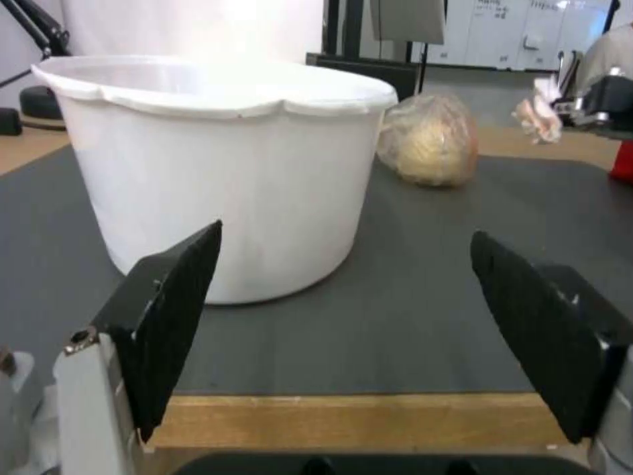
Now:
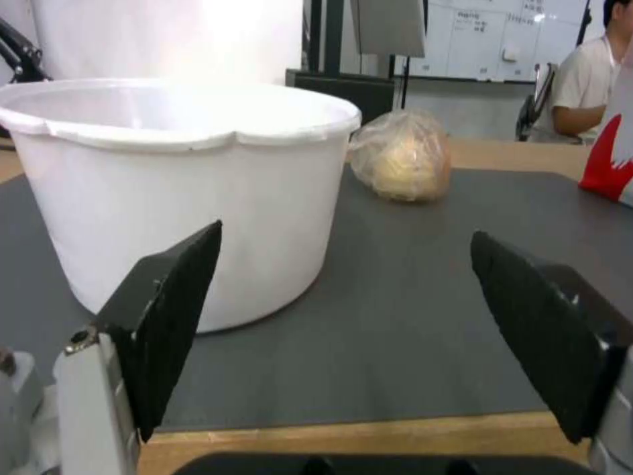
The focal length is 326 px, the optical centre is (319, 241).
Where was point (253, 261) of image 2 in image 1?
[290, 234]
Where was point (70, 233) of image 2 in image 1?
[114, 201]
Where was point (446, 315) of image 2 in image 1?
[478, 296]
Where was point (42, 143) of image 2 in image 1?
[92, 111]
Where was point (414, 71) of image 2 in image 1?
[432, 59]
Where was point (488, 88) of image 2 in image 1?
[507, 77]
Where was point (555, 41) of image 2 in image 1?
[580, 28]
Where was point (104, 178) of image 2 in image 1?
[151, 145]
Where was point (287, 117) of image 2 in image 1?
[315, 96]
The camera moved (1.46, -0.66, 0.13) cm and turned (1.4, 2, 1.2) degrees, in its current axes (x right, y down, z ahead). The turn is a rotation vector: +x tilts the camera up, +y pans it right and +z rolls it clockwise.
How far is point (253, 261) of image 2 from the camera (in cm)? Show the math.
Match in image 1: (290, 234)
Lens distortion: small
Without the rotation = (290, 234) rotated by (-1.4, -2, -1.2) degrees = (278, 243)
Shift in x = 278 − 253 = 25 px
Pixels from centre = 278 − 319 = -41 px
Depth = (focal length × move right − pixels from centre × move ahead) ÷ shift = (326 × 1.46 − (-41) × 0.13) ÷ 25 = (475.96 − (-5.33)) ÷ 25 = 481.29 ÷ 25 = 19.3 cm
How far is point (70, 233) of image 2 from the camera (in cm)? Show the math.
Match in image 1: (114, 201)
Lens distortion: small, but non-square pixels can throw off triangulation
Depth by eye ≈ 17.2 cm
